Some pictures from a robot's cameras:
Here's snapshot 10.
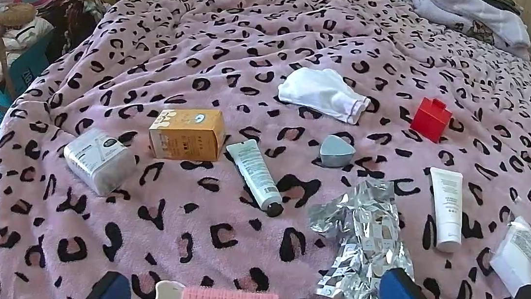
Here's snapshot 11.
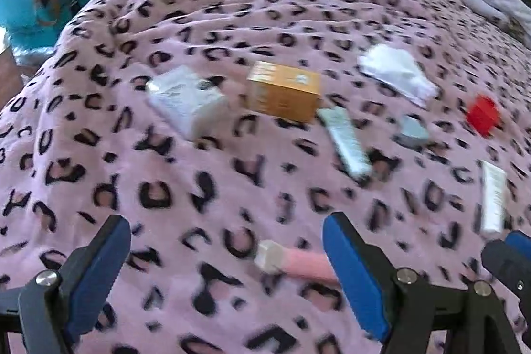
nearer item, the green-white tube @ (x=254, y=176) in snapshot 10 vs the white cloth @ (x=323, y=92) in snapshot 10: the green-white tube
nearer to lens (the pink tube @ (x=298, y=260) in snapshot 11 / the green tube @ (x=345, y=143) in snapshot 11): the pink tube
